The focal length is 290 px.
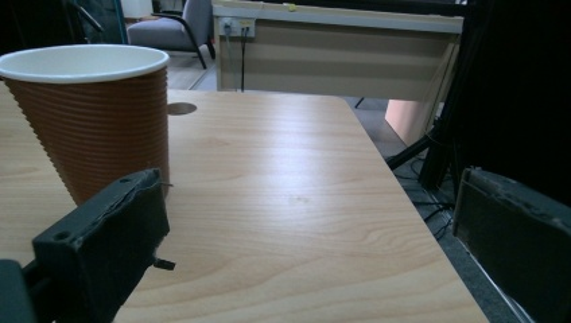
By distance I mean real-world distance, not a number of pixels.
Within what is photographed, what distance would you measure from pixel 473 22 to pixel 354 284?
4.256 ft

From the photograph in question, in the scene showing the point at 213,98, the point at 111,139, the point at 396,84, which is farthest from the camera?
the point at 396,84

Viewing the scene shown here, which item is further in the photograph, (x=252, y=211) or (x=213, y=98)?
(x=213, y=98)

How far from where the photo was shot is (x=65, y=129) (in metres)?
0.15

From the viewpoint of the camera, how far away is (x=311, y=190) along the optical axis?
26.0 centimetres

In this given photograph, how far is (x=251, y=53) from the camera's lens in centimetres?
146.0

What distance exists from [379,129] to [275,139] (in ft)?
6.07

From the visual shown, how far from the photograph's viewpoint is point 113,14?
5.667ft

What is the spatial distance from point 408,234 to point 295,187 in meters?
0.10

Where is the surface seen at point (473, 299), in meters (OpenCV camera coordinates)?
(0.113, 0.083, 0.174)

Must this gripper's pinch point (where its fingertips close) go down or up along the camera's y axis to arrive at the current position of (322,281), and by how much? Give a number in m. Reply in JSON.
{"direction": "down", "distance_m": 0.067}

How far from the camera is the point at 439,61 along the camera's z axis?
1.50 metres

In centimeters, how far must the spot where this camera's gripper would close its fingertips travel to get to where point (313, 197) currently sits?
14.1

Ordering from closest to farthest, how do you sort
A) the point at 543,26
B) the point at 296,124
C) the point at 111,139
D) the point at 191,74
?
the point at 111,139 < the point at 296,124 < the point at 543,26 < the point at 191,74

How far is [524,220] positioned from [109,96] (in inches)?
6.95

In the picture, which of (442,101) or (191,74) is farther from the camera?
(191,74)

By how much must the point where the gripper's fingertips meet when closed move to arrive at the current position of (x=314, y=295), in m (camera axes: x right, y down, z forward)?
(0.009, 0.072, 0.058)

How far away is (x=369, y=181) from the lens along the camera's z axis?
0.915ft

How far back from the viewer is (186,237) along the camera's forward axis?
0.20 m

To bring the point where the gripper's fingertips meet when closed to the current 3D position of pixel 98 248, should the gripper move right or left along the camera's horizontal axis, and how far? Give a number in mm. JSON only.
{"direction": "left", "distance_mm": 45}

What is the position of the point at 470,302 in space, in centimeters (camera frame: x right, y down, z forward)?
(11.1, 8.4, 17.3)

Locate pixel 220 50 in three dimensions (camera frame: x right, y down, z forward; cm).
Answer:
(-31.8, -54.9, 144.7)

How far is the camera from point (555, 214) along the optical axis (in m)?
0.06

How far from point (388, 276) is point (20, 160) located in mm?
331

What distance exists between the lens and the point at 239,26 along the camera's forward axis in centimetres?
138.7

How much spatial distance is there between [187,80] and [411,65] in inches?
81.61

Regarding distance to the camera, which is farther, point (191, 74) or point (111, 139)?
point (191, 74)
